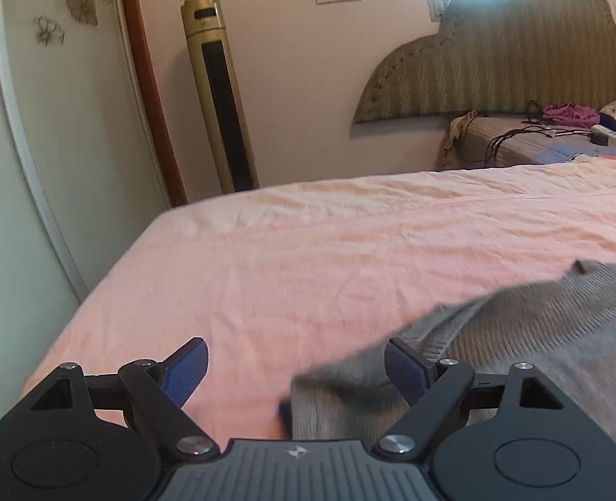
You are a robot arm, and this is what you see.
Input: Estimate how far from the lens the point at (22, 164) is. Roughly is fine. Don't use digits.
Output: forty-nine centimetres
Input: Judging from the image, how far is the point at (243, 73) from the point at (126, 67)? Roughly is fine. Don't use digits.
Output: forty-six centimetres
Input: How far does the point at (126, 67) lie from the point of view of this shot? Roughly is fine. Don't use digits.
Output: one hundred four centimetres
